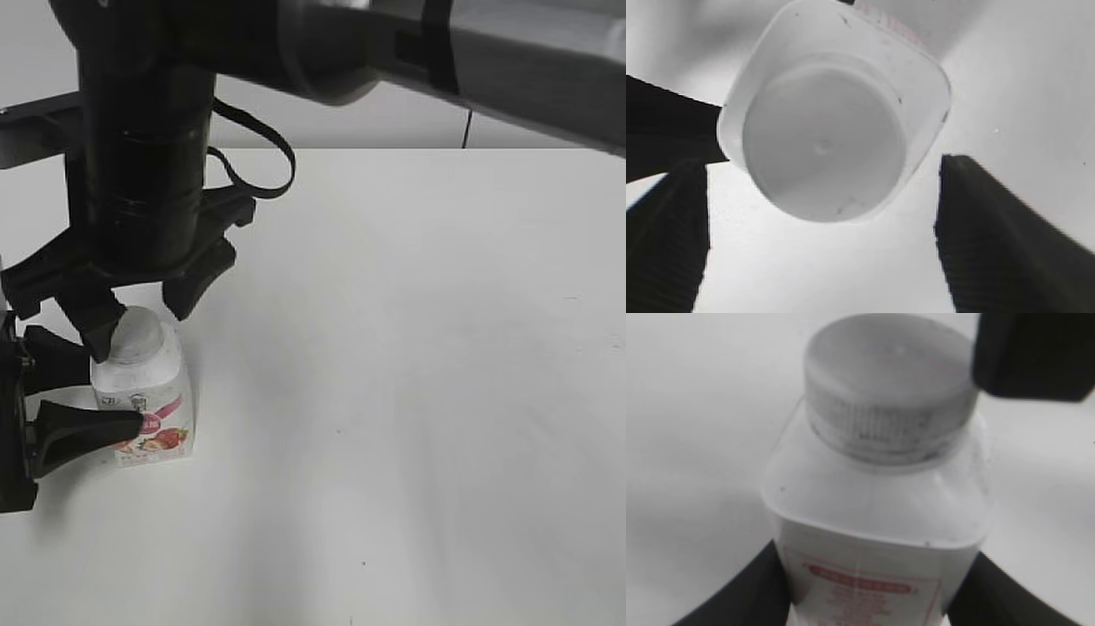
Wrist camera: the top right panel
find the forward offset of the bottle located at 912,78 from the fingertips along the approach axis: The forward distance from the fingertips along the gripper's axis to the bottle located at 912,78 is 30 millimetres.
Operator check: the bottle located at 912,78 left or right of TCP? For alignment with the bottle located at 912,78, the direction of travel is right.
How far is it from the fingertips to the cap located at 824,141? The gap between the jaw tips and the cap located at 824,141 is about 13 millimetres.
